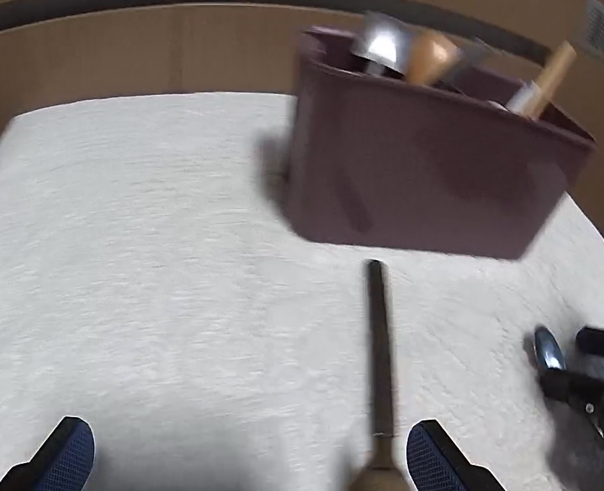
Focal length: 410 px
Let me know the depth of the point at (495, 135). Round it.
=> Around 19 cm.
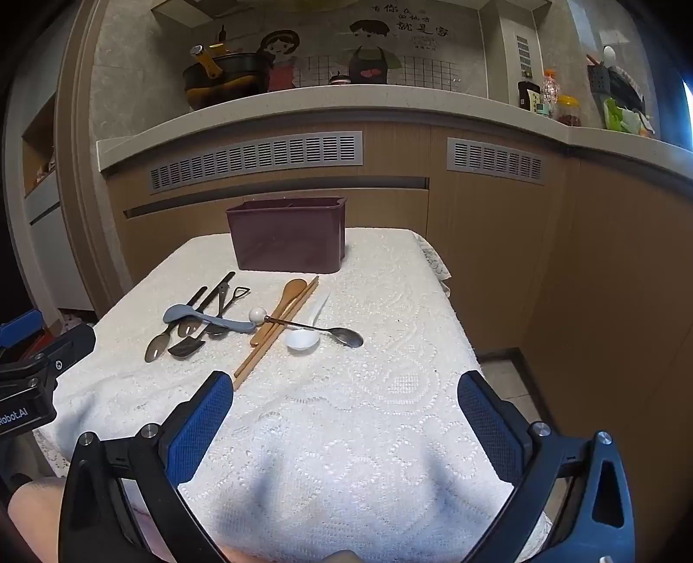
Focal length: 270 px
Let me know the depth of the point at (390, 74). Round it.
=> Around 81 cm.
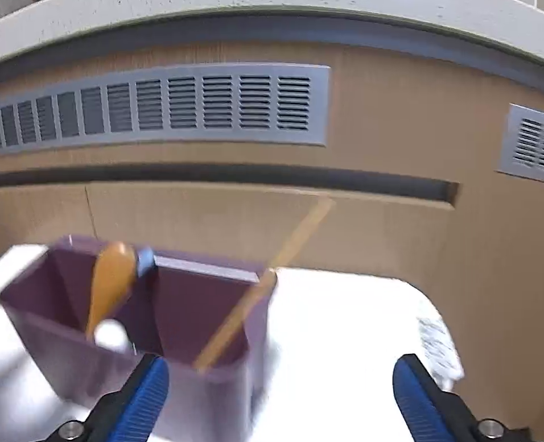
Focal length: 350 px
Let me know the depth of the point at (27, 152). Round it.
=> Around 38 cm.
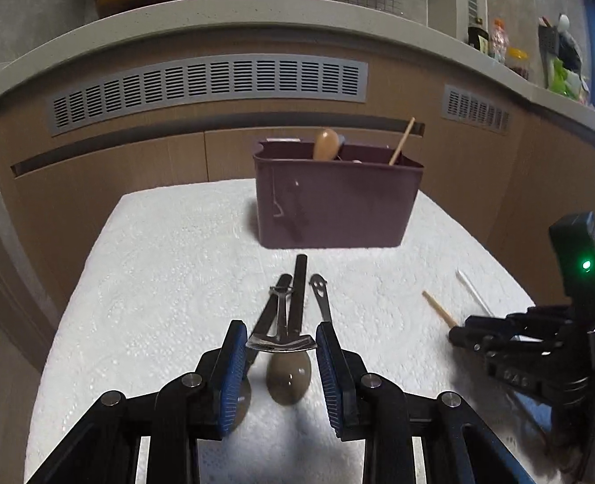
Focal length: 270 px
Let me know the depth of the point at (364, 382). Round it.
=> Around 7 cm.
